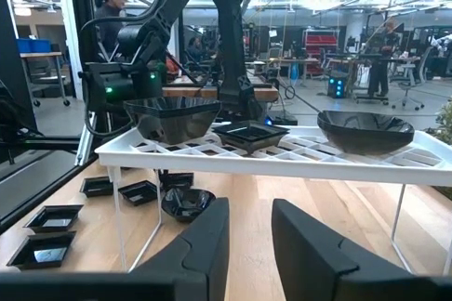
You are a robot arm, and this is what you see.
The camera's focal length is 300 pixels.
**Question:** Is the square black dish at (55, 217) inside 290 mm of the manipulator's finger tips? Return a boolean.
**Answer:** false

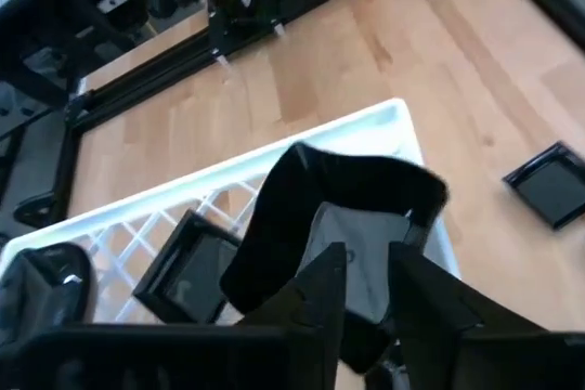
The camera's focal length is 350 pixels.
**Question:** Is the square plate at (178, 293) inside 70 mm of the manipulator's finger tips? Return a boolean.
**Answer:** false

